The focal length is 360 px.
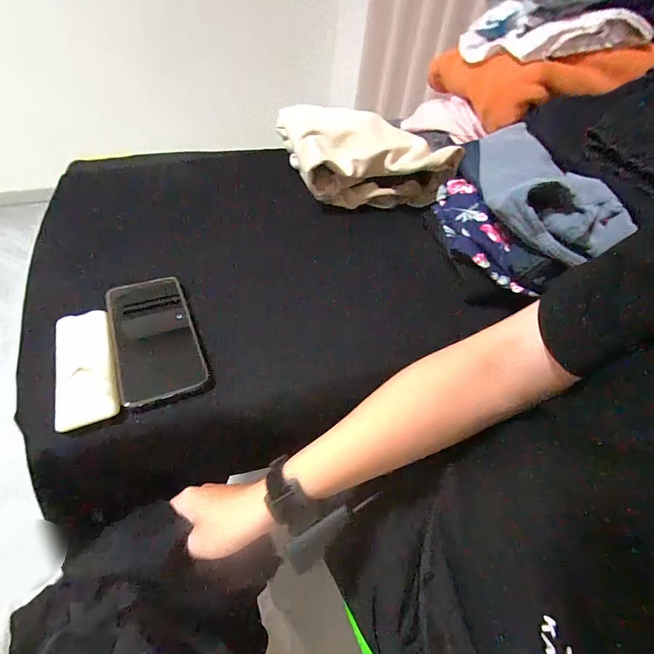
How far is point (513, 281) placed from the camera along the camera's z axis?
43.7 centimetres

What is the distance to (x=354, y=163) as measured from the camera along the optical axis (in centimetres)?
56.1

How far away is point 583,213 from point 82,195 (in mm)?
755

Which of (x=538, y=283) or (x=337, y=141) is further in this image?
(x=337, y=141)

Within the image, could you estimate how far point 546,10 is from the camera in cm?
52.8

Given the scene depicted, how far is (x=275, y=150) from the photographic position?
78.3cm

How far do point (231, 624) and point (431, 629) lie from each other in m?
0.28

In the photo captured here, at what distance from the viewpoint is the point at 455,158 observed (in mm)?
556

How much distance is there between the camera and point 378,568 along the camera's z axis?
391 mm

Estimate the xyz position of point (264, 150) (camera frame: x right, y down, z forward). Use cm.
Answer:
(-13.8, -38.9, 78.8)

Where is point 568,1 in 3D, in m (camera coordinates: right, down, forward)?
(0.346, -0.465, 0.511)

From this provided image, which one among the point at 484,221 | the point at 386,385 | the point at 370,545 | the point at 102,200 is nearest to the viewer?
the point at 386,385

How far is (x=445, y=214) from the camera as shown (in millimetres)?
512

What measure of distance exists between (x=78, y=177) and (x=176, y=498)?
1.848ft

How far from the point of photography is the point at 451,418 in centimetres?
31.7

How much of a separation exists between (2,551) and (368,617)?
0.86 m

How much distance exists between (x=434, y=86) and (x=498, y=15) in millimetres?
209

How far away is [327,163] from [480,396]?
1.335 feet

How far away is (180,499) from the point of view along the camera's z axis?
356 mm

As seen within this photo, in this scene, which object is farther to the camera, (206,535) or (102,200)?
(102,200)

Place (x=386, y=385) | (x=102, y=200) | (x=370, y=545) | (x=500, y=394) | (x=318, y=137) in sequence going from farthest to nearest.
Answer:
(x=102, y=200), (x=318, y=137), (x=370, y=545), (x=386, y=385), (x=500, y=394)

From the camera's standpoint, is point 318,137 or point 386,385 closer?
point 386,385

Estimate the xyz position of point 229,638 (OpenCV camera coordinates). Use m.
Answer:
(-0.122, 0.390, 0.448)
